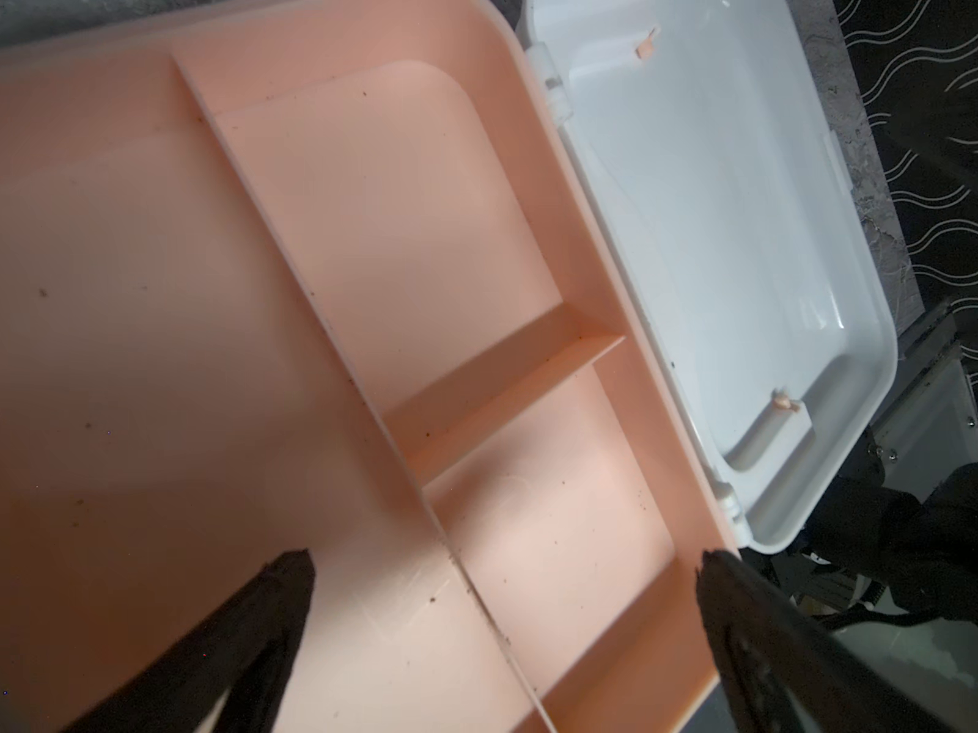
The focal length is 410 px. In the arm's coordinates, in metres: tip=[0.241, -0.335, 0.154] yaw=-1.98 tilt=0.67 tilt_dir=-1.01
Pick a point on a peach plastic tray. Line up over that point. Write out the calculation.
Peach plastic tray: pixel (284, 322)
Where the gripper would land: (452, 515)
Offset right in the image ≈ -0.051 m
Offset up in the image ≈ 0.060 m
Image right, in the arm's axes = (cos(yaw), sin(yaw)) = (cos(-1.98), sin(-1.98)) = (-0.398, -0.917)
Image up, in the arm's axes = (-sin(yaw), cos(yaw)) = (0.917, -0.398)
Move = offset right × image right + offset up × image up = -0.051 × (-0.398, -0.917) + 0.060 × (0.917, -0.398) = (0.075, 0.023) m
Goal = tip + move = (0.241, -0.335) + (0.075, 0.023) = (0.316, -0.312) m
Distance to move = √(0.075² + 0.023²) = 0.078 m
Already lined up (within 0.02 m)? 0.078 ≥ 0.02, so no
